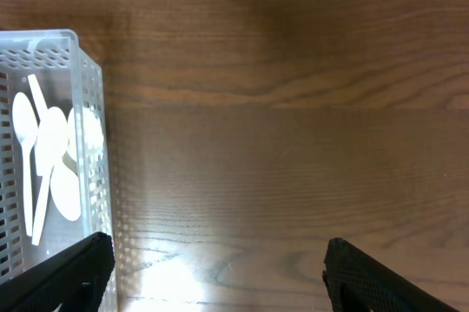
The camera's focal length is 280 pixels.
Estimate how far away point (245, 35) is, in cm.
33.5
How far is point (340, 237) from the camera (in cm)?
35.7
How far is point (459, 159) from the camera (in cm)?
35.5
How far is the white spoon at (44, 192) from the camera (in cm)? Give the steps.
Physical span ~ 16.6 cm
Edges: (36, 245), (57, 108)
Span in pixels = sqrt((57 - 36)**2 + (245 - 108)**2) = 139 px
Depth = focal length * physical span / span in pixels = 280 * 16.6 / 139 = 33.4 cm
